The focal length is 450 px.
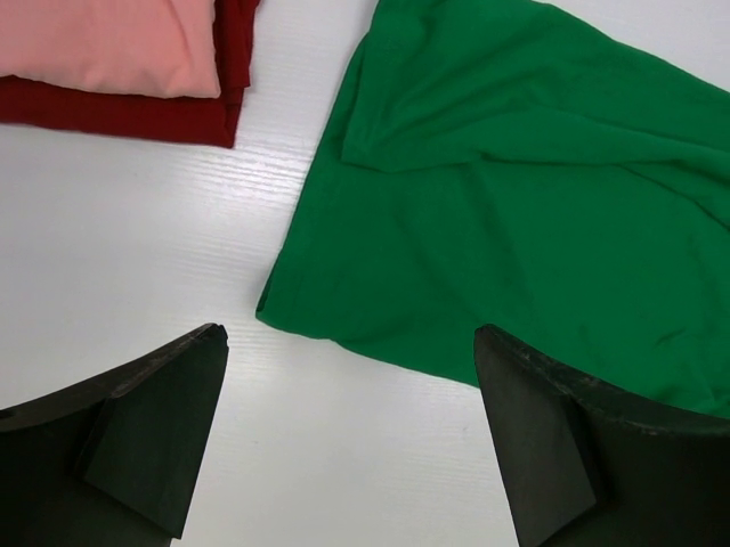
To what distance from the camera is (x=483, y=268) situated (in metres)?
0.337

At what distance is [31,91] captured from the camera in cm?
27.1

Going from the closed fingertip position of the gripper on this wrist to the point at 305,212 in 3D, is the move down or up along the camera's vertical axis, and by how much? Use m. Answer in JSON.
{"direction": "up", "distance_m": 0.064}

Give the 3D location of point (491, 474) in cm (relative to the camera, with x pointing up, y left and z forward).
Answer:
(-16.3, -10.3, 37.1)

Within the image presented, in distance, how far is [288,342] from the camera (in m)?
0.337

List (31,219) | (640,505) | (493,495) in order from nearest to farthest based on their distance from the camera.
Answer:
(640,505) < (31,219) < (493,495)

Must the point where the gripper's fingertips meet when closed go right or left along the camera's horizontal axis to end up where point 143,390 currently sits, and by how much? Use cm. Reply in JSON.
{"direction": "left", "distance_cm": 4.2}

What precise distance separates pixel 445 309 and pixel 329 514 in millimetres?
194

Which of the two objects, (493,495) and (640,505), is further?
(493,495)

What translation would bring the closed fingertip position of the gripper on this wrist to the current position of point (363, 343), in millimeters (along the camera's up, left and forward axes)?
(-32, -2, 186)

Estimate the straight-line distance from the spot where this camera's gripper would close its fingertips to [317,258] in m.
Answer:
0.181

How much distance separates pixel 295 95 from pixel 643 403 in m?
0.292

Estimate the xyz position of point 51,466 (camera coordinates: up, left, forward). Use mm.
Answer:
(-29, 49, 68)

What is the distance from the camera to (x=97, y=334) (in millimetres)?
322

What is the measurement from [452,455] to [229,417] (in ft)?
0.594

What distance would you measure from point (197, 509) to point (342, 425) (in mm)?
134

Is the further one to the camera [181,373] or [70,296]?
[70,296]

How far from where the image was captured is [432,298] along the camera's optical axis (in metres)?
0.338

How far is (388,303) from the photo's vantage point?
0.335 meters

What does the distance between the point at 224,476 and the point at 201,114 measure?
10.63 inches

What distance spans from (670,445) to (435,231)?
28.2cm

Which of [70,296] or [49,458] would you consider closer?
[49,458]

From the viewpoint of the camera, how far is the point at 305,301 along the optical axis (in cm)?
32.6

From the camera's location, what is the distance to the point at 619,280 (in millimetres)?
351

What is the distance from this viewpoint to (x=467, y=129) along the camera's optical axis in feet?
1.031

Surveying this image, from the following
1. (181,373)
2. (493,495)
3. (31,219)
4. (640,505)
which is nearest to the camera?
(640,505)

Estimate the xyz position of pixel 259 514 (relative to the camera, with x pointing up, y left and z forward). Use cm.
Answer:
(-19.0, 8.8, 35.8)
